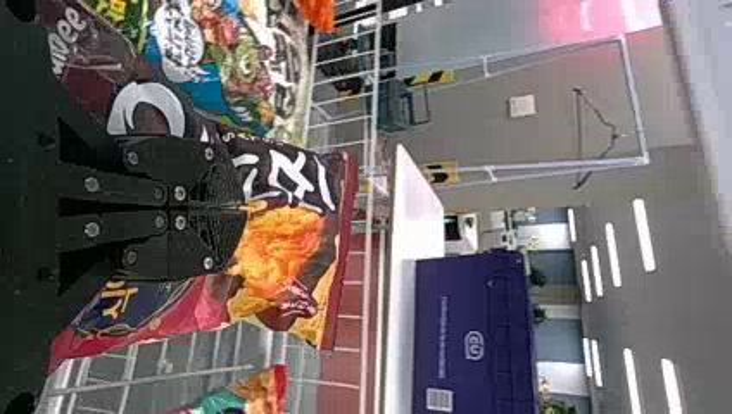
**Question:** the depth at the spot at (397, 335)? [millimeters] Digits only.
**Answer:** 1024

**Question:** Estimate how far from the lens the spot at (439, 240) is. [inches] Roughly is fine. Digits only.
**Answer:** 58

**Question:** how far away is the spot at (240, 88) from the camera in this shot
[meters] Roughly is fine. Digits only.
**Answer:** 0.27

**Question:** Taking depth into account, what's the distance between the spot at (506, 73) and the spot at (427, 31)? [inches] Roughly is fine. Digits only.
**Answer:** 22

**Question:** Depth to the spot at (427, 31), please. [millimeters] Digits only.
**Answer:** 2329

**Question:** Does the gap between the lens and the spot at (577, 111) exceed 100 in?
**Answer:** no

